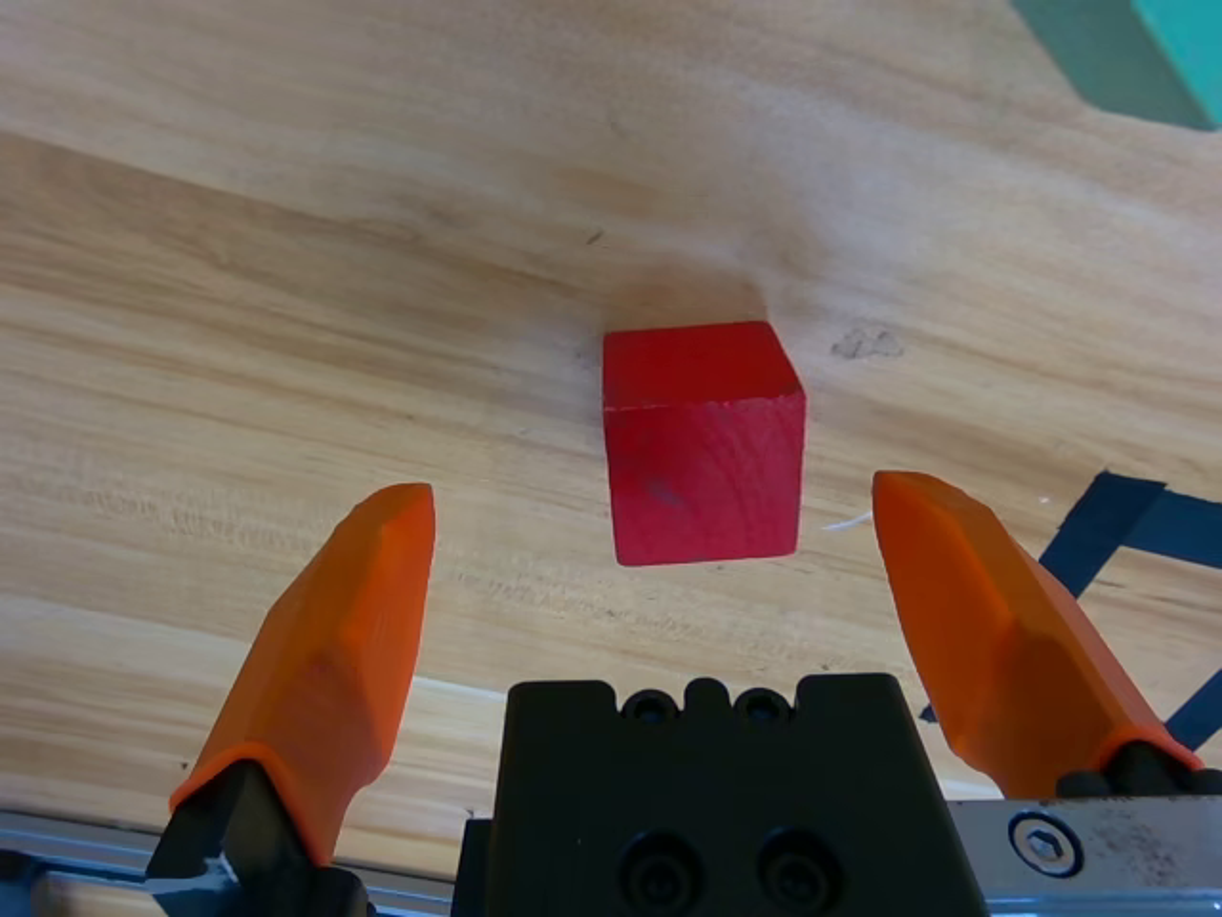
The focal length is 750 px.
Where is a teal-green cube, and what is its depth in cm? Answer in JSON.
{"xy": [1127, 54], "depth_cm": 12.5}
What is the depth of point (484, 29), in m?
0.15
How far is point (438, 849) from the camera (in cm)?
29.5
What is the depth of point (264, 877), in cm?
7.5
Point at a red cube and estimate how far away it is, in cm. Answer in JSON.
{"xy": [701, 465], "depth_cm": 15.3}
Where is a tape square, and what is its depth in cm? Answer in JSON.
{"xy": [1127, 554], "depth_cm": 21.6}
